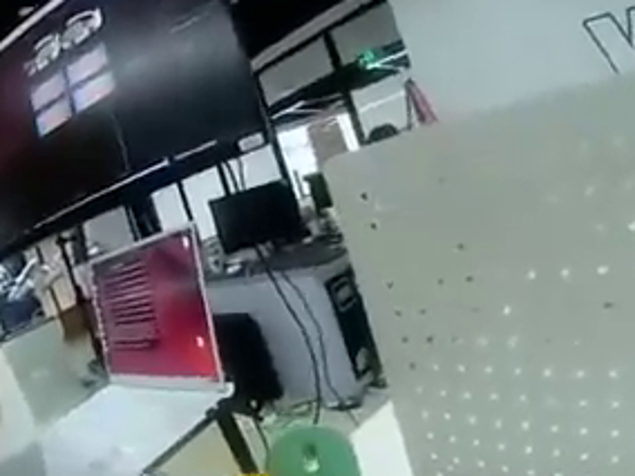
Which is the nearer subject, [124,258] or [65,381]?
[124,258]

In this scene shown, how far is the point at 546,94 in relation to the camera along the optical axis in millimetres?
260

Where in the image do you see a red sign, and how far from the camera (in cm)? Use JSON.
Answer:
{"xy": [157, 331], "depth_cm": 72.3}

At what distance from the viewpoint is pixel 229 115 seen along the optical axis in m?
0.555

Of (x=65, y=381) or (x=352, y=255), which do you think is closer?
(x=352, y=255)

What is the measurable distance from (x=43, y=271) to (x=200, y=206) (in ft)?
6.749

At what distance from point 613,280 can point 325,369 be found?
8.088ft

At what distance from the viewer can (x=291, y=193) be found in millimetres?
3267

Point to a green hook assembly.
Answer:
(307,461)

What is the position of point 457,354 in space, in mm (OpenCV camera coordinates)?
(115, 94, 368)

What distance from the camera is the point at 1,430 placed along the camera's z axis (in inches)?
4.94

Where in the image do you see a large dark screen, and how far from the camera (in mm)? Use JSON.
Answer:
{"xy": [97, 103], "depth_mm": 593}

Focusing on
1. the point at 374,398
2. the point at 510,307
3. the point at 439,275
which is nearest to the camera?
the point at 510,307

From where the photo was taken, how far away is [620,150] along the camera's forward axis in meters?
0.237

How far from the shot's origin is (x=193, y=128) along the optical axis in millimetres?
568

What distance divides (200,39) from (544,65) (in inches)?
94.76

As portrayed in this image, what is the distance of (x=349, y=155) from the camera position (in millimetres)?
387

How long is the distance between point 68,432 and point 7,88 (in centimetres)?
58.5

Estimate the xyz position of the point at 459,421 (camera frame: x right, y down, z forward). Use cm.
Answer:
(12.7, 16.2, 38.6)

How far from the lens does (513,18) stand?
2.361 meters
